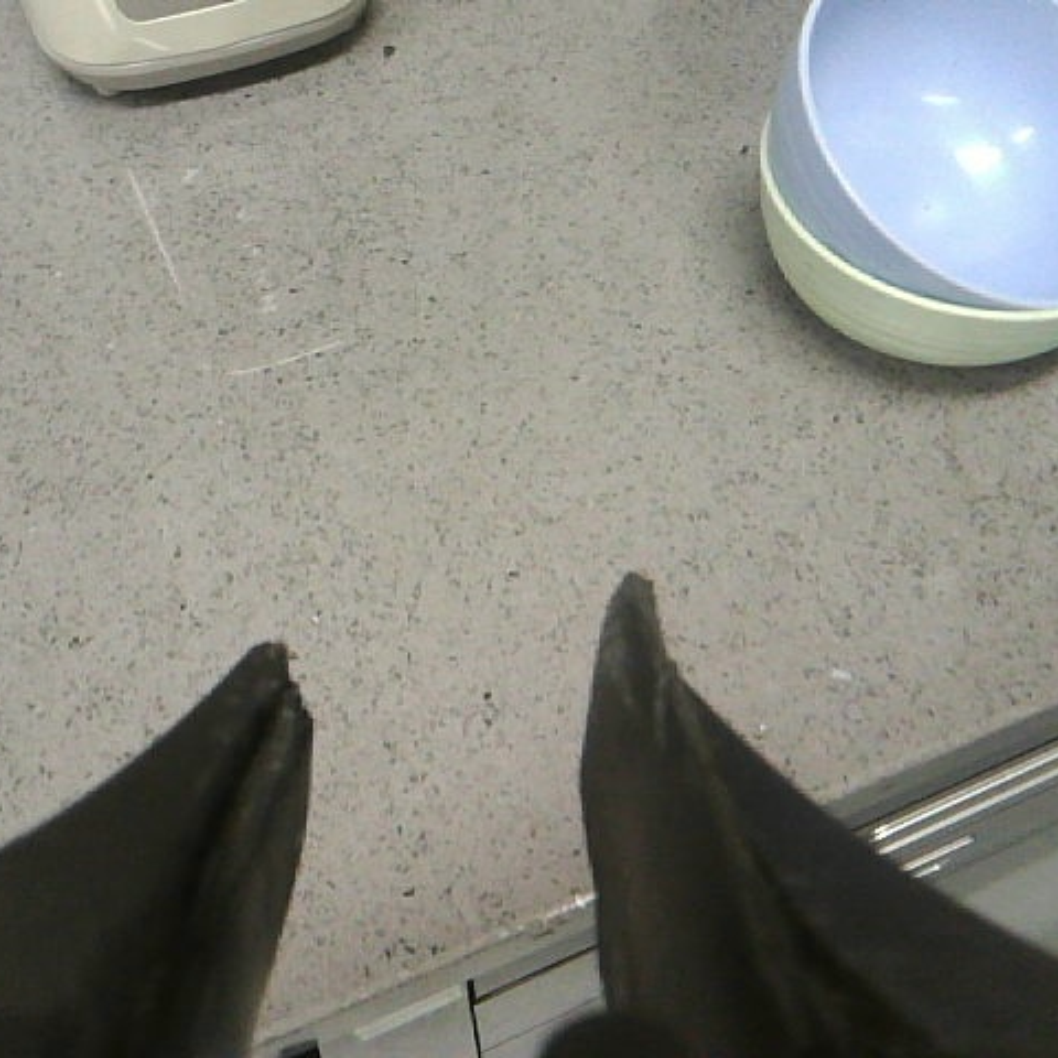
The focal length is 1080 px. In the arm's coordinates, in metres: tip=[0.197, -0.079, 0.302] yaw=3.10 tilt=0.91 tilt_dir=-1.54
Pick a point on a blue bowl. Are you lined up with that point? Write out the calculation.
Blue bowl: pixel (964, 144)
Going straight down, the gripper lands at: (504, 1007)
Offset right in the image: about 0.167 m
Offset up in the image: about 0.281 m
Image right, in the arm's axes = (cos(yaw), sin(yaw)) = (cos(3.10), sin(3.10)) = (-0.999, 0.042)
Image up, in the arm's axes = (-sin(yaw), cos(yaw)) = (-0.042, -0.999)
Move = offset right * image right + offset up * image up = 0.167 * (-0.999, 0.042) + 0.281 * (-0.042, -0.999) = (-0.179, -0.274) m
New position = tip + move = (0.197, -0.079) + (-0.179, -0.274) = (0.018, -0.353) m
Length of the move = sqrt((-0.179)^2 + (-0.274)^2) = 0.327 m
Lined up (within 0.02 m)? 0.327 >= 0.02, so no
